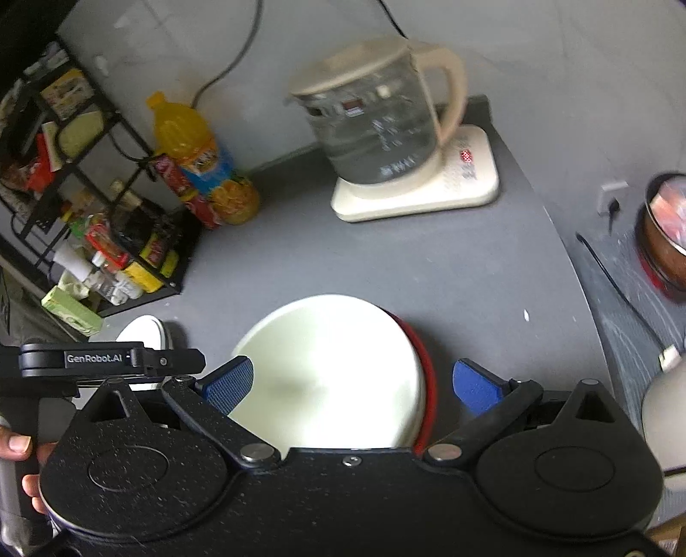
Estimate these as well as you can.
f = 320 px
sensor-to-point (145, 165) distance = 46.6 cm
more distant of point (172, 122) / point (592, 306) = point (592, 306)
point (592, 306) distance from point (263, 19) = 71.7 cm
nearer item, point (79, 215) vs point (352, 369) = point (352, 369)
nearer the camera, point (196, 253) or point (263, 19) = point (263, 19)
